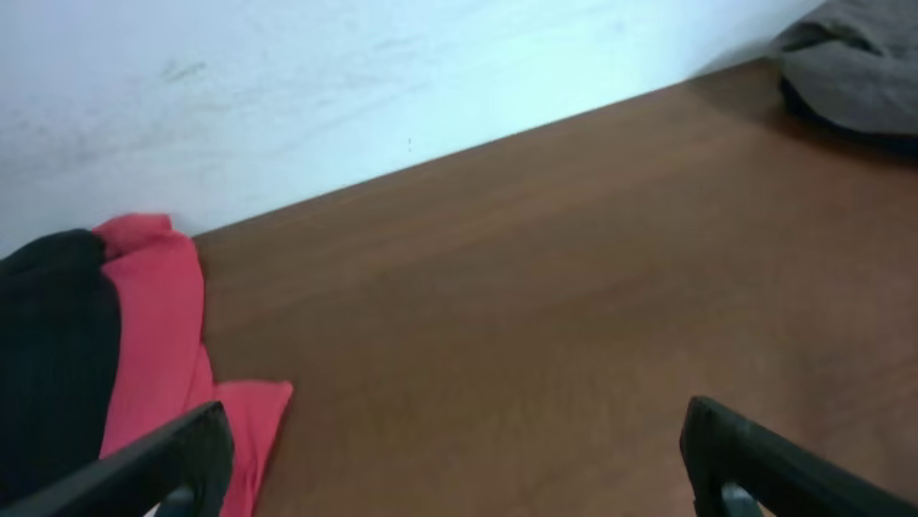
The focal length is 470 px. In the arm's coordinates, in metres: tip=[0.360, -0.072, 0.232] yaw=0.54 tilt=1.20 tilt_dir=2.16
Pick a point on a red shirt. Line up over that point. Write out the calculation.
Red shirt: pixel (158, 338)
Going straight down, the gripper lands: below the picture
Gap right in the picture ≈ -0.296 m
Gap up in the picture ≈ 0.183 m
Picture right, in the arm's axes = (cos(yaw), sin(yaw)) = (cos(0.54), sin(0.54)) = (0.858, 0.514)
Picture up, in the arm's axes = (-sin(yaw), cos(yaw)) = (-0.514, 0.858)
Move = gap right · picture right + gap up · picture up = -0.296 · (0.858, 0.514) + 0.183 · (-0.514, 0.858) = (-0.348, 0.005) m
New position = tip + move = (0.360, -0.072) + (-0.348, 0.005) = (0.012, -0.067) m
Length of the move = √((-0.348)² + 0.005²) = 0.348 m
Lined up to begin with (within 0.02 m)? 0.348 ≥ 0.02, so no
